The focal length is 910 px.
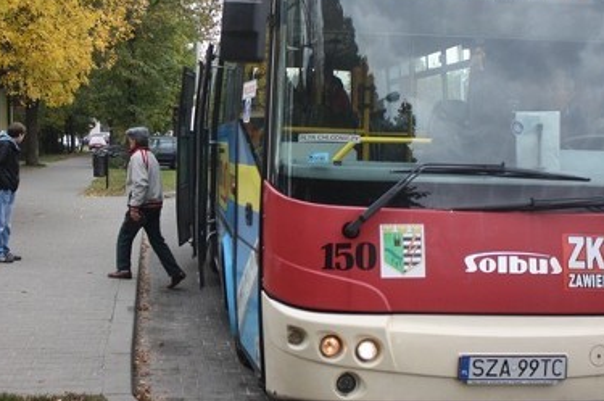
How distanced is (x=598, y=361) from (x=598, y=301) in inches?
11.7

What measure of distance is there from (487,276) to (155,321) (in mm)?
4793

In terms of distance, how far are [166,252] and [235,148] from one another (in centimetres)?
392

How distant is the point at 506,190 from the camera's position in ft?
15.6

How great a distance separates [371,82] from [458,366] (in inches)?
59.9

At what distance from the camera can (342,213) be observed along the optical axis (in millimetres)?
4609

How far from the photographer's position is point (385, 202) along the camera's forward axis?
4.59 meters

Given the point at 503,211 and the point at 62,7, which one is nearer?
the point at 503,211

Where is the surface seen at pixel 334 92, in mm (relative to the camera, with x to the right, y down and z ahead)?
(170, -574, 4865)

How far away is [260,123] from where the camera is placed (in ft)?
17.5

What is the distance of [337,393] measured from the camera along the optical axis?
4.62 m

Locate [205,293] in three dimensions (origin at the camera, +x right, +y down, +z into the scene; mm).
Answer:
(-1094, 1056, 10316)

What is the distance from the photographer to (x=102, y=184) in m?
28.2

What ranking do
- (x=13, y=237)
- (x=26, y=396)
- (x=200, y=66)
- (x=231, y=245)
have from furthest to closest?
1. (x=13, y=237)
2. (x=200, y=66)
3. (x=231, y=245)
4. (x=26, y=396)

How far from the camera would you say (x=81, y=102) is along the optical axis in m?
45.2

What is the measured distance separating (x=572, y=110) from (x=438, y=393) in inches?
66.0

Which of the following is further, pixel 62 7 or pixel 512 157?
pixel 62 7

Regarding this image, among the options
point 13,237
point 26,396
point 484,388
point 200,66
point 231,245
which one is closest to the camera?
point 484,388

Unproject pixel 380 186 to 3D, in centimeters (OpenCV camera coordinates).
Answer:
(40, -7, 469)

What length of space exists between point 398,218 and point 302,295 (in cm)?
62

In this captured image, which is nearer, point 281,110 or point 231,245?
point 281,110

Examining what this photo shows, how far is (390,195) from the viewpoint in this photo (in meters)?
4.60

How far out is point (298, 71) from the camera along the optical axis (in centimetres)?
490
